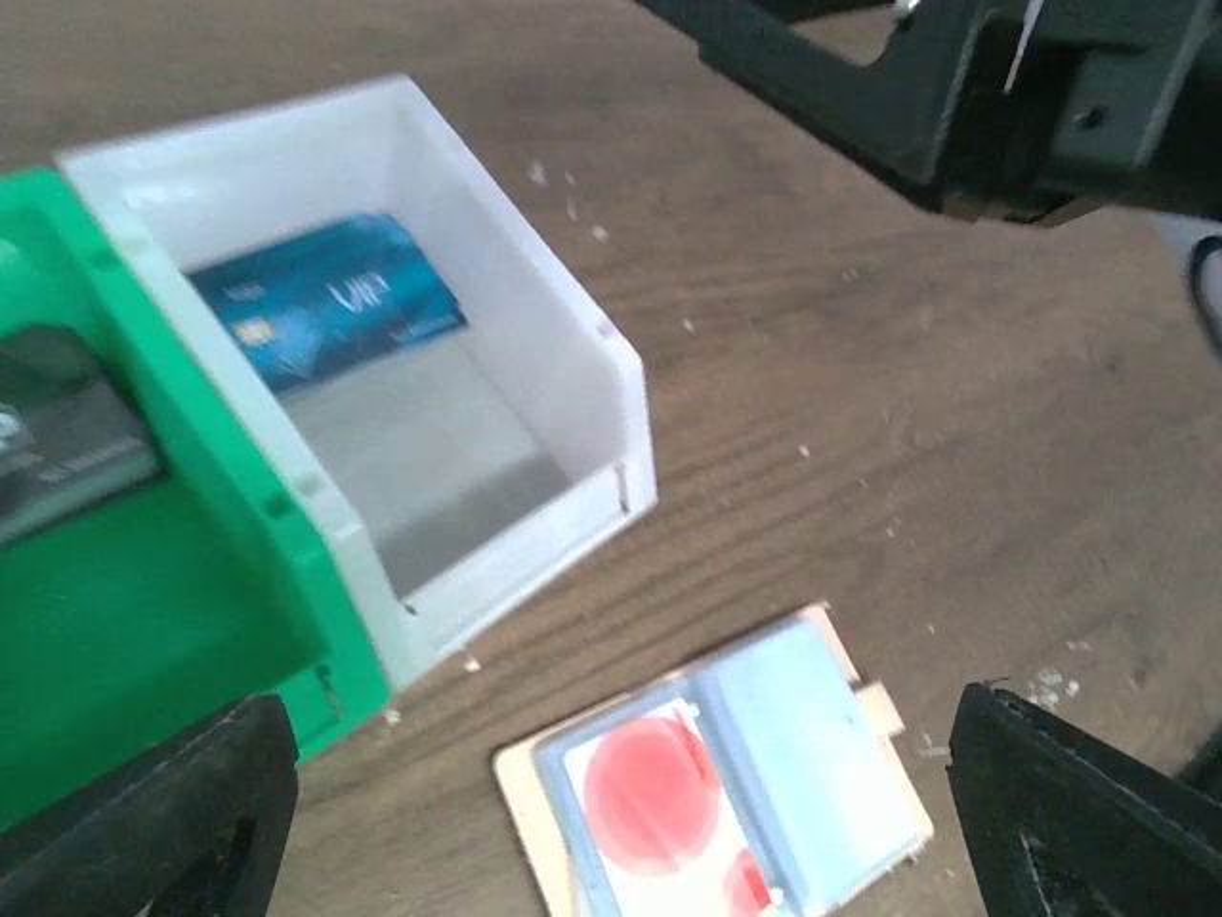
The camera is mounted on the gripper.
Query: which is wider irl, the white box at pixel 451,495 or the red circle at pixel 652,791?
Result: The white box.
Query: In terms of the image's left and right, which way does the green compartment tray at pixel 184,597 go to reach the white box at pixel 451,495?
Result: Right.
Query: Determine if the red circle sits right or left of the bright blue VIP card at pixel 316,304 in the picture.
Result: Right.
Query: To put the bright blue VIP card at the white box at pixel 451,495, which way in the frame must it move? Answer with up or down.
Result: Down.
